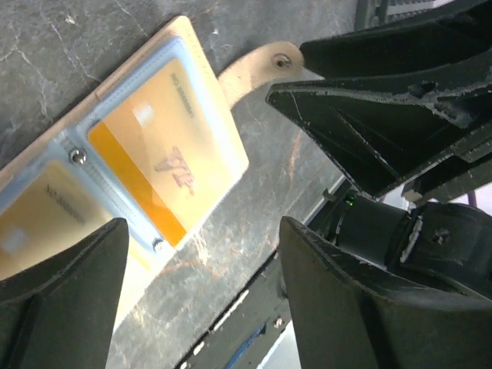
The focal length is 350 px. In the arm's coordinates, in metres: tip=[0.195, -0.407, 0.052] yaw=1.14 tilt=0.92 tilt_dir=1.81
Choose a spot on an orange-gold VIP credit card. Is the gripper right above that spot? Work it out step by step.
Orange-gold VIP credit card: at (152, 140)
Going straight down, the gripper lands at: (154, 203)
Gap right in the picture: about 0.000 m
Gap up in the picture: about 0.032 m
Picture right, in the arm's axes = (cos(yaw), sin(yaw)) = (cos(1.14), sin(1.14)) = (0.418, 0.909)
Picture up, in the arm's axes = (-sin(yaw), cos(yaw)) = (-0.909, 0.418)
Move = gap right * picture right + gap up * picture up = 0.000 * (0.418, 0.909) + 0.032 * (-0.909, 0.418) = (-0.029, 0.013) m
Goal = tip + move = (0.195, -0.407) + (-0.029, 0.013) = (0.166, -0.394) m
Length of the move = sqrt((-0.029)^2 + 0.013^2) = 0.032 m
Lined up (within 0.02 m)? 0.032 >= 0.02, so no
